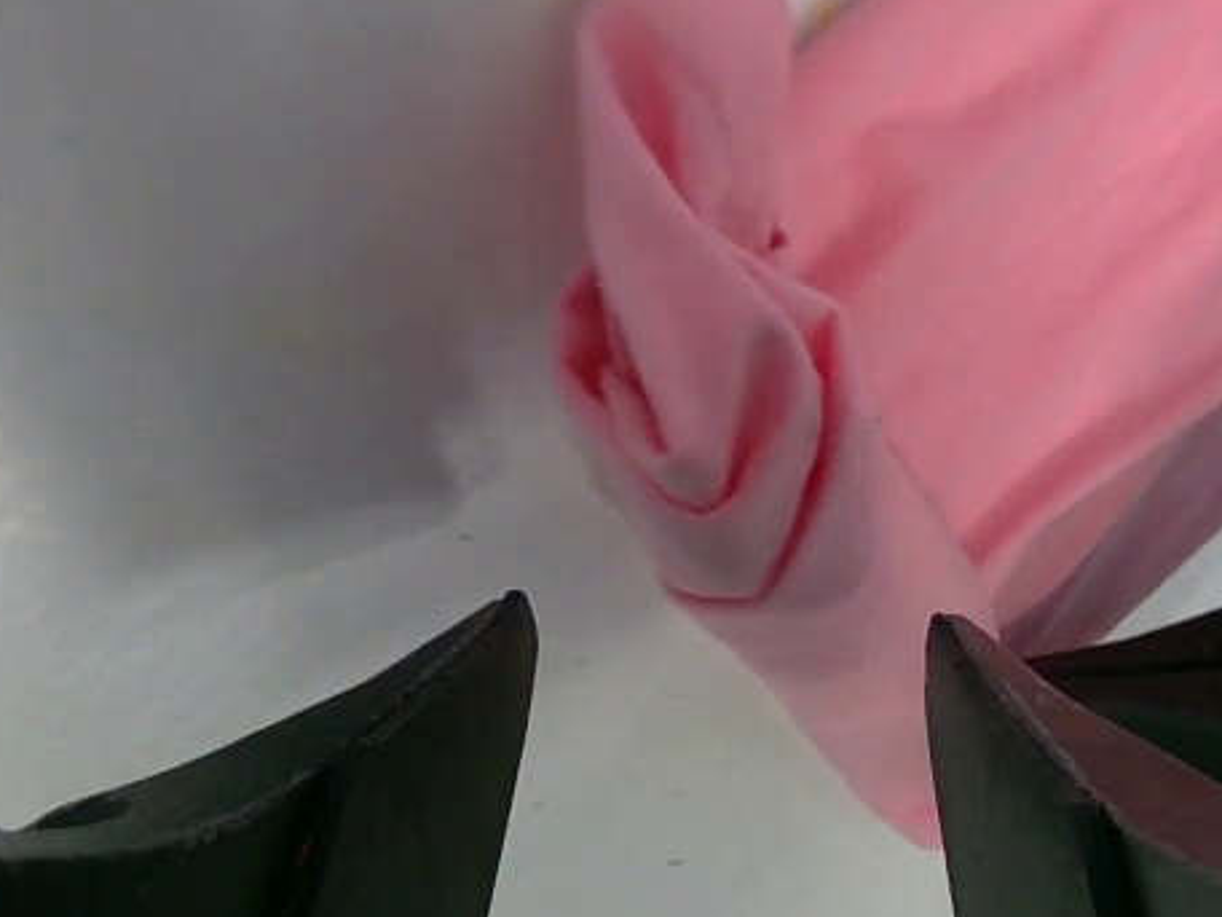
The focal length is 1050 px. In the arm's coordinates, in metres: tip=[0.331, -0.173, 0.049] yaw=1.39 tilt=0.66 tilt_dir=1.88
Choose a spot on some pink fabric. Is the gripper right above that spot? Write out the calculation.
Pink fabric: at (968, 298)
Spot straight below the gripper: (644, 544)
Offset right in the image ≈ 0.075 m
Offset up in the image ≈ 0.021 m
Image right, in the arm's axes = (cos(yaw), sin(yaw)) = (cos(1.39), sin(1.39)) = (0.180, 0.984)
Image up, in the arm's axes = (-sin(yaw), cos(yaw)) = (-0.984, 0.180)
Move = offset right × image right + offset up × image up = 0.075 × (0.180, 0.984) + 0.021 × (-0.984, 0.180) = (-0.007, 0.078) m
New position = tip + move = (0.331, -0.173) + (-0.007, 0.078) = (0.324, -0.095) m
Length of the move = √((-0.007)² + 0.078²) = 0.078 m
Lined up (within 0.02 m)? 0.078 ≥ 0.02, so no
